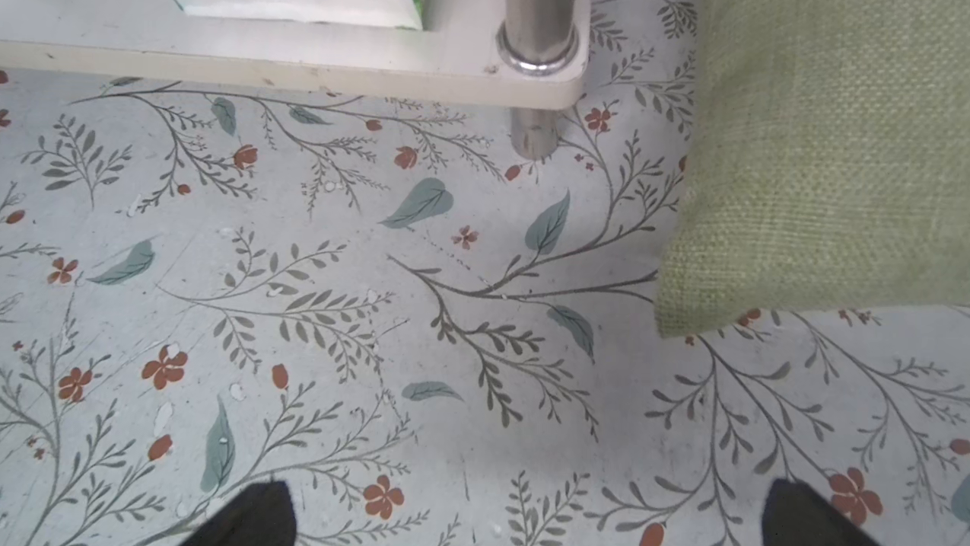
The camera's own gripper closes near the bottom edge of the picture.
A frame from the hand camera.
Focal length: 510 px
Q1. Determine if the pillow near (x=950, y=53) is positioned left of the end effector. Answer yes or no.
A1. No

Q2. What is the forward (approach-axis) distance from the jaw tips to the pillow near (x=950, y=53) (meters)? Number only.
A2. 0.083

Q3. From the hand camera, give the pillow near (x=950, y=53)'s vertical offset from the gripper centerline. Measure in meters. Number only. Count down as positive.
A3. -0.065

